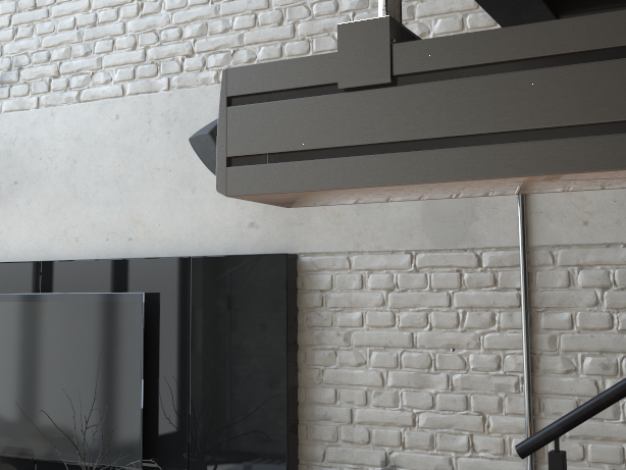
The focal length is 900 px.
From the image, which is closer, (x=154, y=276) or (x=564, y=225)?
(x=564, y=225)

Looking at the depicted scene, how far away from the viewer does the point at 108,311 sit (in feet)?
13.3

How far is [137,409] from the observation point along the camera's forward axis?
396 centimetres

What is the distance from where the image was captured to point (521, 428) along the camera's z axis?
338 centimetres

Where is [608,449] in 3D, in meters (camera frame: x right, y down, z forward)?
(1.03, 0.75, 3.24)

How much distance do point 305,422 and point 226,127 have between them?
3087 mm

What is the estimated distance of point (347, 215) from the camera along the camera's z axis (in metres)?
3.73

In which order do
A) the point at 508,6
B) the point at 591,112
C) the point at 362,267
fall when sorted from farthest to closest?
the point at 362,267 > the point at 508,6 > the point at 591,112

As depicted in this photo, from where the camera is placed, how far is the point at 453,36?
721 mm

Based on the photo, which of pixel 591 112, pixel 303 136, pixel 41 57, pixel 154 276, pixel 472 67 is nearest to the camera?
pixel 591 112

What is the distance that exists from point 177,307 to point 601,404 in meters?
2.09

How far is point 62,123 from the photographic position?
4461mm

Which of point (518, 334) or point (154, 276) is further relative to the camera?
point (154, 276)

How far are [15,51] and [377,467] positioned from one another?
110 inches

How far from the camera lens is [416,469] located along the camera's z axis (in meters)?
3.55

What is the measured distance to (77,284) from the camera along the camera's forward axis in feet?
13.9

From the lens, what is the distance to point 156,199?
13.7 feet

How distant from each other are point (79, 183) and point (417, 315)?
1.85m

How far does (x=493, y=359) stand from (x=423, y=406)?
1.11 feet

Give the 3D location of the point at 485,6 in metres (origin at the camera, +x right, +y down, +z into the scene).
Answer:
(0.43, -0.57, 2.24)

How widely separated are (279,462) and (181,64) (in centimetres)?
184

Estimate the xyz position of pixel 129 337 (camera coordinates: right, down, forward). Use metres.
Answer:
(-0.81, 0.46, 4.00)

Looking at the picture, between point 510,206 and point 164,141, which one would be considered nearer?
point 510,206
